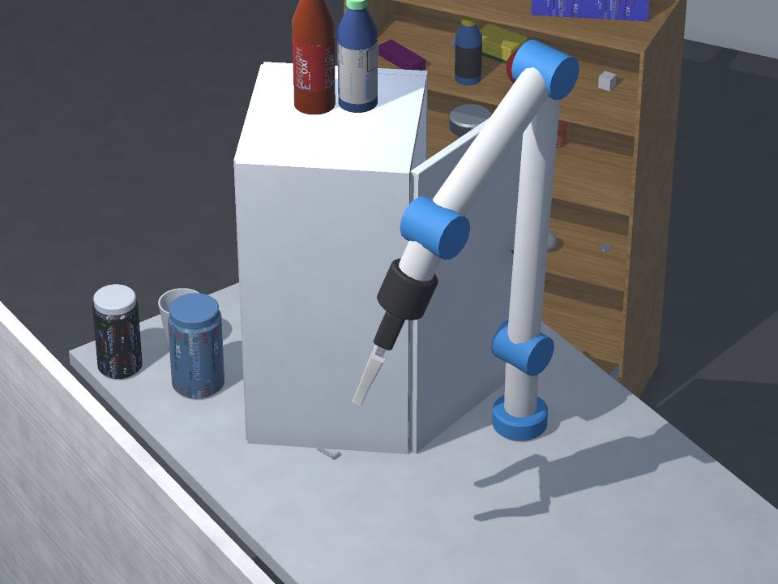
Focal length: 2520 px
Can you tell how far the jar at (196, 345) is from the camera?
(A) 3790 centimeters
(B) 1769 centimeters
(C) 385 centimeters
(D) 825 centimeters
(C)
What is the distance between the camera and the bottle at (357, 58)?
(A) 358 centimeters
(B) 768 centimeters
(A)
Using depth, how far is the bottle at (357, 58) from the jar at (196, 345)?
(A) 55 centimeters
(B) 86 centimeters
(A)
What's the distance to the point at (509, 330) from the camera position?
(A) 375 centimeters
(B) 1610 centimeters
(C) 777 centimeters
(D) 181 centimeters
(A)
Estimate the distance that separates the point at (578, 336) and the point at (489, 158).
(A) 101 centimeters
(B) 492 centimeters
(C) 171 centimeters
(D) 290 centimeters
(C)
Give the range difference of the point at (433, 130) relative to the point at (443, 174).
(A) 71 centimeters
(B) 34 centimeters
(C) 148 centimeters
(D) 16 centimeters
(C)
